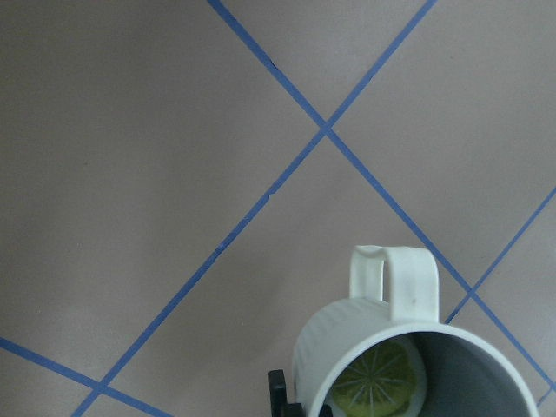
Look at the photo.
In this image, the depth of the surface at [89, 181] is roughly 39.6 centimeters.
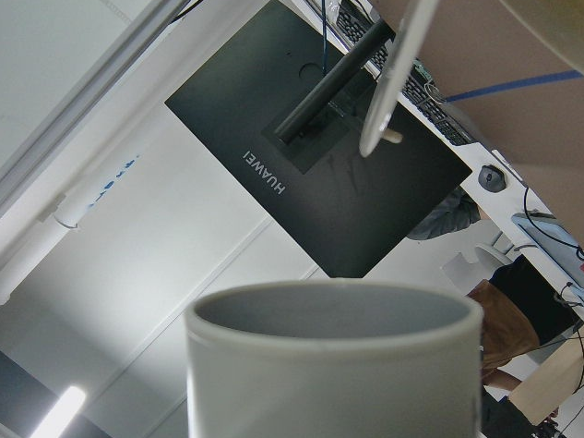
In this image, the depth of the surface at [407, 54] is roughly 11.2 centimeters.
